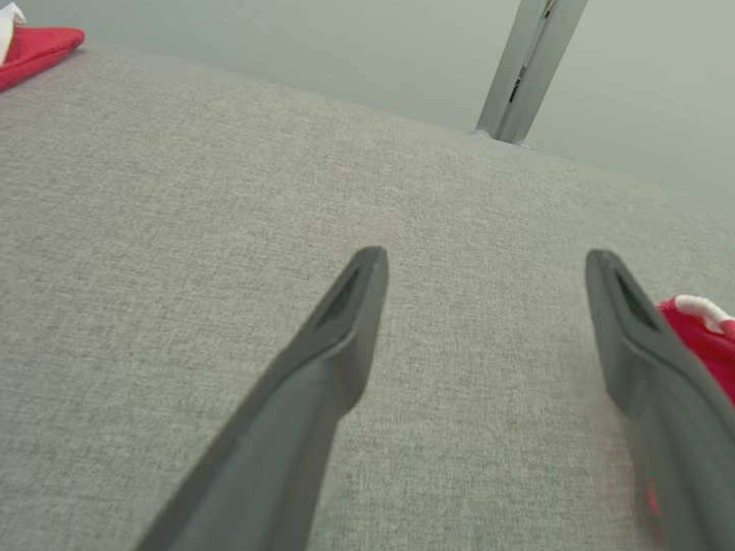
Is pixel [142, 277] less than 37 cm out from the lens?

Yes

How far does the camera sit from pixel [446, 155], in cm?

~33.4 cm

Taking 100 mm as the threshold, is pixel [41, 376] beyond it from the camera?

Yes

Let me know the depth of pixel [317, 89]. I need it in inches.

~25.4 in

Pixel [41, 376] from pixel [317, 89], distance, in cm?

~54.2 cm

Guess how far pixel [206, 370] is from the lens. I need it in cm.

~18.7 cm

